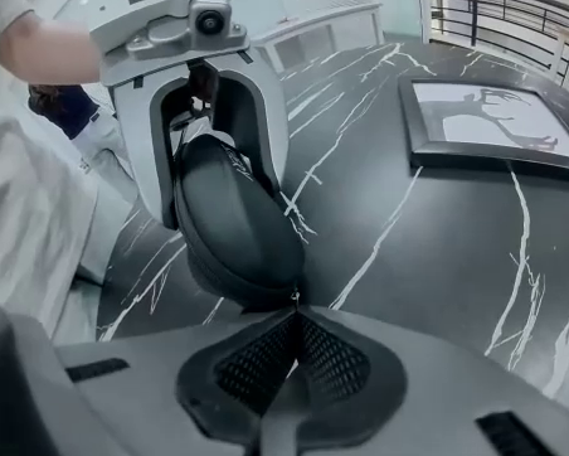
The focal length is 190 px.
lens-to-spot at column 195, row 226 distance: 8.2 cm
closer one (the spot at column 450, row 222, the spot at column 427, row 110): the spot at column 450, row 222
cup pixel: not in this picture
